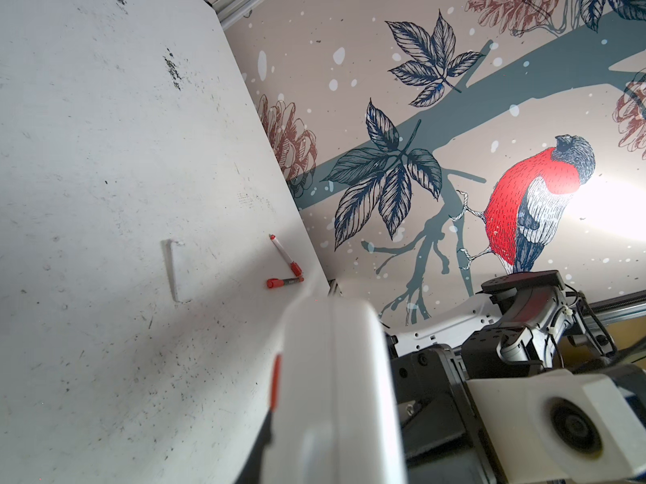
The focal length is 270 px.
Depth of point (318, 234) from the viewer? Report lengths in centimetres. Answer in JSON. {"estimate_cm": 79.2}
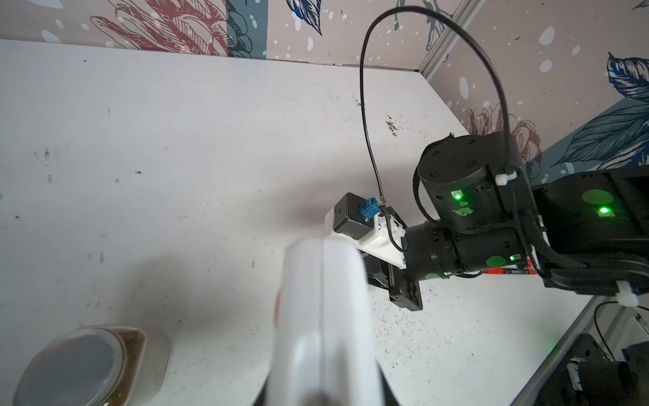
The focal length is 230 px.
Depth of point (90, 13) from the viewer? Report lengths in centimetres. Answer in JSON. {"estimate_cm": 38.0}
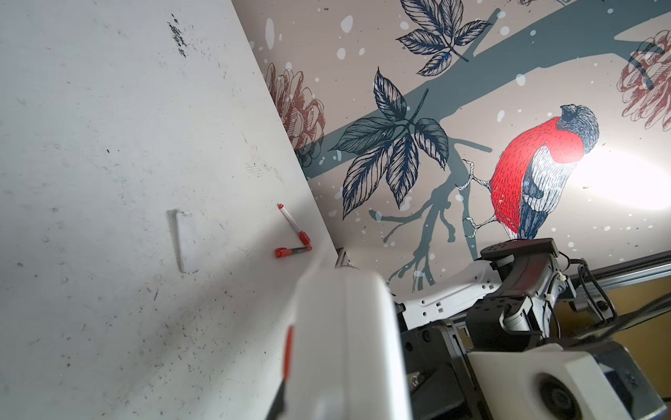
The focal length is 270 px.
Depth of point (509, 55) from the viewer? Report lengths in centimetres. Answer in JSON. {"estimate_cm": 59.4}
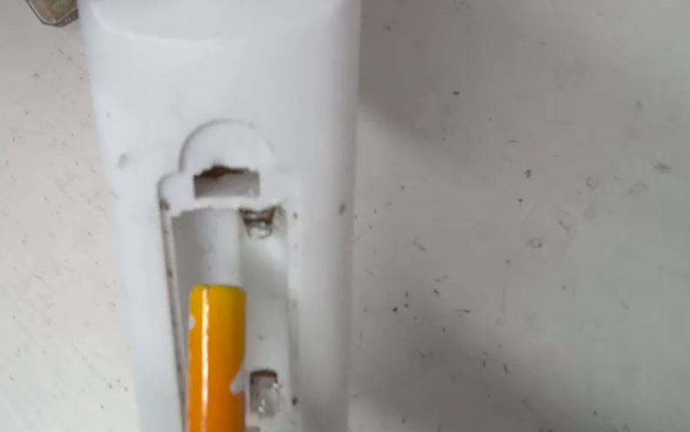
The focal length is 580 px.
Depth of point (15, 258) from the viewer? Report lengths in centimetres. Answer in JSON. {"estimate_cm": 22.9}
